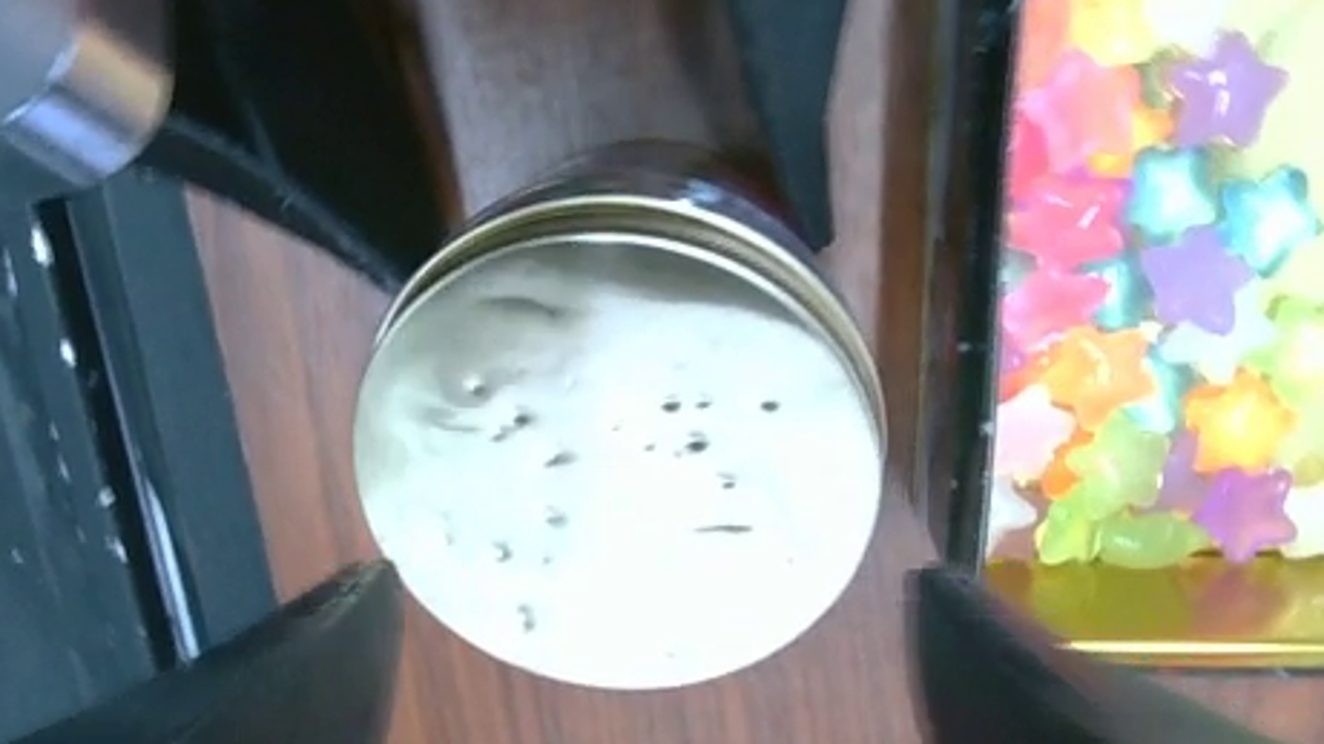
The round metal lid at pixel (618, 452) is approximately 0.081 metres in width.
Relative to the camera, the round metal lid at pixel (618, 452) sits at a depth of 0.173 metres.
